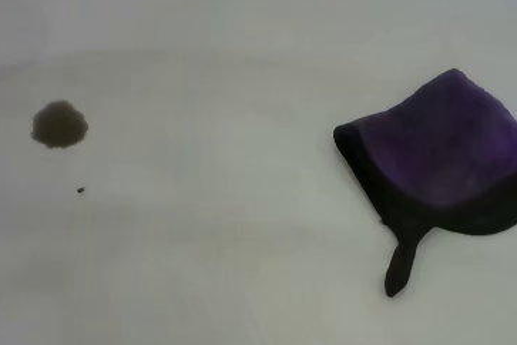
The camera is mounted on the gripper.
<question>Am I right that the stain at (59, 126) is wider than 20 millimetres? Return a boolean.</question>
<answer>true</answer>
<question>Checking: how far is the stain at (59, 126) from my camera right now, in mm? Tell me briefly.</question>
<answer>594 millimetres or so.</answer>
